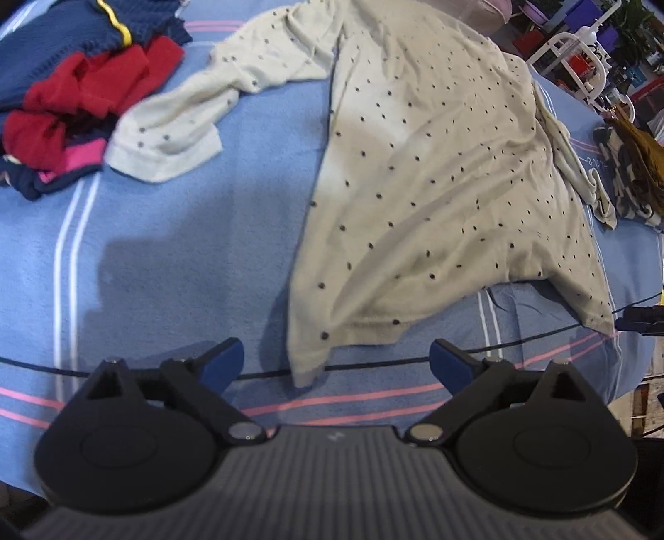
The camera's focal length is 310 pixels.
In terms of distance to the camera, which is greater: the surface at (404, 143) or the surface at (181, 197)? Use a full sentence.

Between the surface at (404, 143) and the surface at (181, 197), the one lying at greater depth is the surface at (404, 143).

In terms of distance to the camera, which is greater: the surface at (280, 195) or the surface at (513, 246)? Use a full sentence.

Between the surface at (280, 195) and the surface at (513, 246), the one lying at greater depth is the surface at (513, 246).

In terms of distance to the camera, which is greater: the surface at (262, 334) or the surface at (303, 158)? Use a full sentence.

Between the surface at (262, 334) and the surface at (303, 158), the one lying at greater depth is the surface at (303, 158).

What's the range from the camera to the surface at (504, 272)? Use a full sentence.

From where the picture was taken, the surface at (504, 272) is about 24.3 cm away.

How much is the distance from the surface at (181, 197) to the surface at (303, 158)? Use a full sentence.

The 3D distance between the surface at (181, 197) and the surface at (303, 158) comes to 9.3 cm.

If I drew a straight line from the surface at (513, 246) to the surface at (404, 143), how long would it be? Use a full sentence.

The straight-line distance between the surface at (513, 246) and the surface at (404, 143) is 13.7 cm.

